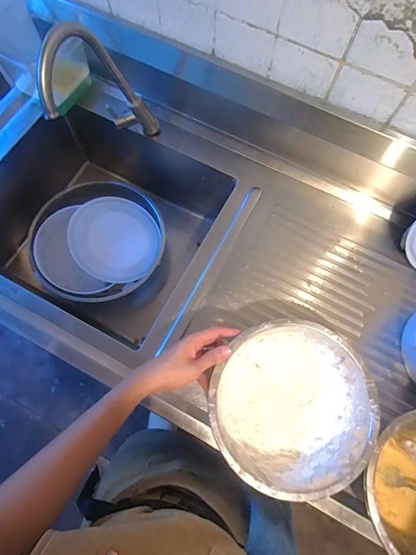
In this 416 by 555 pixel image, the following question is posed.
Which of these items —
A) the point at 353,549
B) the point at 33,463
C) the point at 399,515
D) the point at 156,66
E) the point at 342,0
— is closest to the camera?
the point at 33,463

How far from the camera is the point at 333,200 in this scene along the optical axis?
26.99 inches

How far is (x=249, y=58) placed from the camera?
22.95 inches

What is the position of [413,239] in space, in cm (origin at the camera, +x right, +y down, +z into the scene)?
(36.2, -6.6, 57.9)

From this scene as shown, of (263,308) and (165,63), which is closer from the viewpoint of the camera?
(263,308)

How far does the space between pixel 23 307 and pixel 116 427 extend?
30.8cm

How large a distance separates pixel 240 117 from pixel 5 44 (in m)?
0.57

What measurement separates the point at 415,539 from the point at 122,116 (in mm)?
874

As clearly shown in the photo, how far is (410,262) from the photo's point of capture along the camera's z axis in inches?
24.43

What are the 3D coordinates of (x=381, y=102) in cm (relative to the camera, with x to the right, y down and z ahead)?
(28.3, -28.4, 53.6)

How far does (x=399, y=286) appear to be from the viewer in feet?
2.05

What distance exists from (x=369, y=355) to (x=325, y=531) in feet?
3.19

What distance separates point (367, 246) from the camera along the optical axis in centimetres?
65.2

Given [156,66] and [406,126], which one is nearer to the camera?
[406,126]

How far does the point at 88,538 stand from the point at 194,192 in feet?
2.38

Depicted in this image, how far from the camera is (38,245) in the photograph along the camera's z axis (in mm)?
748

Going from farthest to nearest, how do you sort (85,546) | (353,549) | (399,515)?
(353,549) > (399,515) > (85,546)

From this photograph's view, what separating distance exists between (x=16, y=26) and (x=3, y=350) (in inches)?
44.01

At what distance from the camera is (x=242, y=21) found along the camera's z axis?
0.54 metres

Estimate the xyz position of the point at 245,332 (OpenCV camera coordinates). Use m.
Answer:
(0.056, 0.081, 0.485)

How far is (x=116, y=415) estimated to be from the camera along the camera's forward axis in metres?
0.41

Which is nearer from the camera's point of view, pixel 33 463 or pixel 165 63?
pixel 33 463

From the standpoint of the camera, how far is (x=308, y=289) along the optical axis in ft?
2.06
